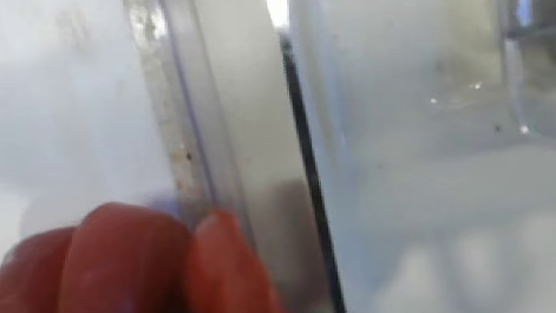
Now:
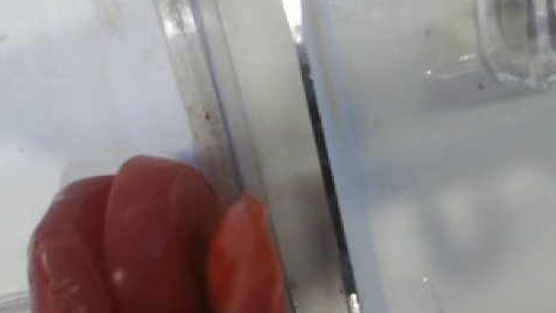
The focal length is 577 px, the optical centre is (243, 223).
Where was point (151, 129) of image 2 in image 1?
[125, 167]
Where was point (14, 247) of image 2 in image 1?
out of view
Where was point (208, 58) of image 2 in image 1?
[190, 90]
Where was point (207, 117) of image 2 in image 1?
[188, 157]
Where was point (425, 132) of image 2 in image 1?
[433, 176]
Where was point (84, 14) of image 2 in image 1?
[48, 38]
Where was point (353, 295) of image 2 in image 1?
out of view
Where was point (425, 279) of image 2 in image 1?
out of view
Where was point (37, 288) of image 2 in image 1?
out of view
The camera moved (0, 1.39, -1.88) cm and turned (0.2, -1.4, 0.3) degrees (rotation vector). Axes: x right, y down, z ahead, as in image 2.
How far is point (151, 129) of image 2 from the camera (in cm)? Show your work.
Match in image 1: (125, 167)
Lens distortion: small
Without the rotation = (125, 167) rotated by (-0.2, 1.4, -0.3) degrees = (139, 170)
Parallax in y = 170 - 129 = 41 px
Pixels from centre = 170 - 223 = -53 px
Depth = (focal length * move down - pixels from centre * move ahead) / parallax = (577 * 1.39 - (-53) * (-1.88)) / 41 = (802.03 - 99.64) / 41 = 702.39 / 41 = 17.1 cm
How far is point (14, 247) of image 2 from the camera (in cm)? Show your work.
Match in image 1: out of view, so can't triangulate
Depth ~ 18.5 cm
